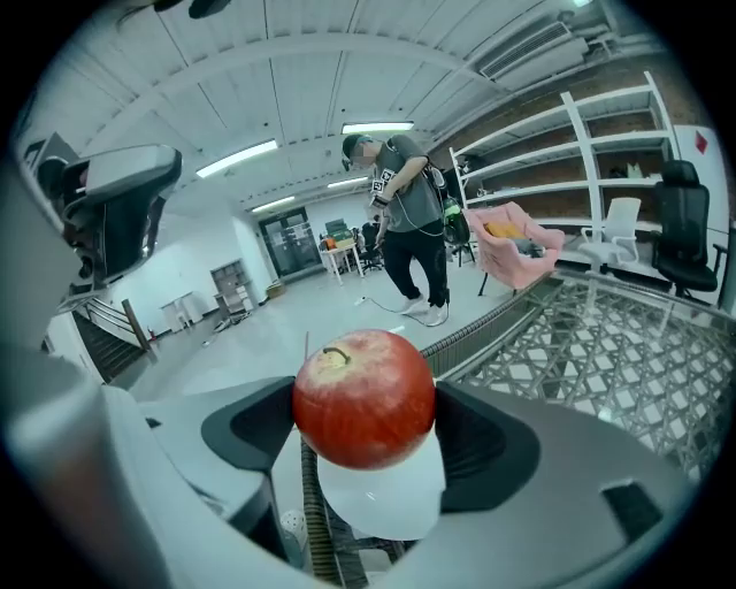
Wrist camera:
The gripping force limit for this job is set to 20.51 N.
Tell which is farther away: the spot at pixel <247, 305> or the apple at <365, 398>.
The spot at pixel <247, 305>.
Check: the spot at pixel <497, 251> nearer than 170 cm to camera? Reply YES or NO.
YES.
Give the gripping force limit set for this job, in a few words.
20.51 N
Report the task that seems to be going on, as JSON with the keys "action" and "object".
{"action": "gripping", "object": "red apple"}
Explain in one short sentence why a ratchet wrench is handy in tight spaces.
It can turn a fastener with short back-and-forth strokes without being lifted off.
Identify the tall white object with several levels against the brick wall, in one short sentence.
It is a shelving unit.
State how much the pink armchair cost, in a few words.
Can't tell from the photo.
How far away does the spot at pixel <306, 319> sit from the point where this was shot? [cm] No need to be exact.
227 cm.
